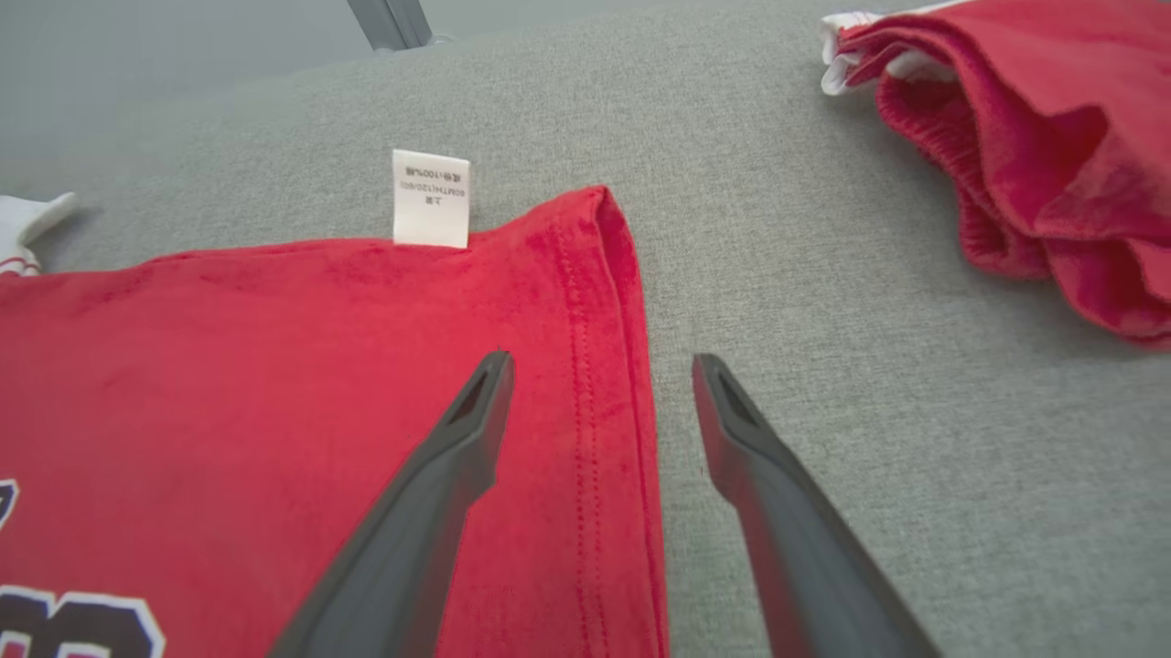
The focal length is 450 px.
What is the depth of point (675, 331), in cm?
14.5
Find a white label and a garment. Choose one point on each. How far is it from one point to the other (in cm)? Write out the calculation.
White label: at (433, 188), depth ≈ 15.8 cm
Garment: at (233, 380), depth ≈ 15.2 cm
Offset in the image plane ≈ 9.4 cm
Depth offset = 15.8 − 15.2 = 0.6 cm
Total distance = √(offset in the image plane² + depth offset²) = √(9.4² + 0.6²) = 9.4 cm
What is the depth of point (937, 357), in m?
0.132
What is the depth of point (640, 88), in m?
0.211
